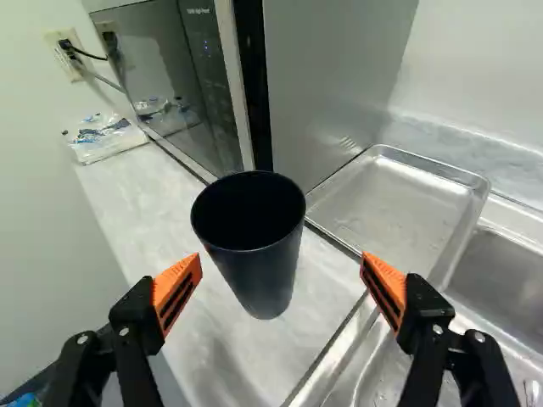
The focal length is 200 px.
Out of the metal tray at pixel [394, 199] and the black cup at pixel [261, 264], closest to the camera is the black cup.
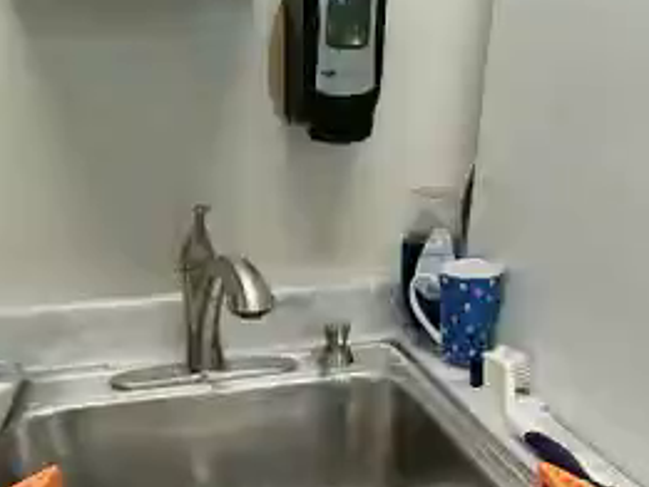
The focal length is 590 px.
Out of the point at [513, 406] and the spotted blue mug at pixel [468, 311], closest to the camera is the point at [513, 406].
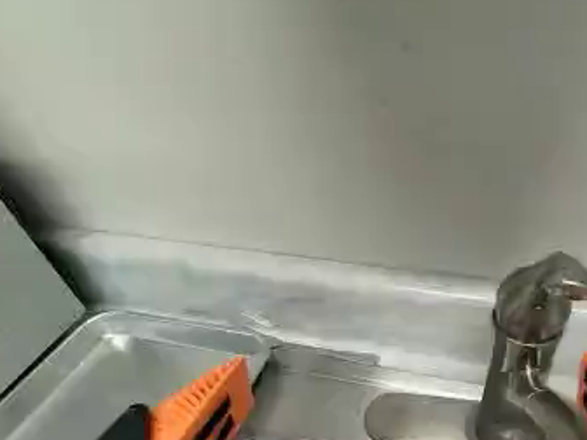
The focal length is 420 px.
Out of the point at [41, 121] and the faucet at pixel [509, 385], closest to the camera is the faucet at pixel [509, 385].
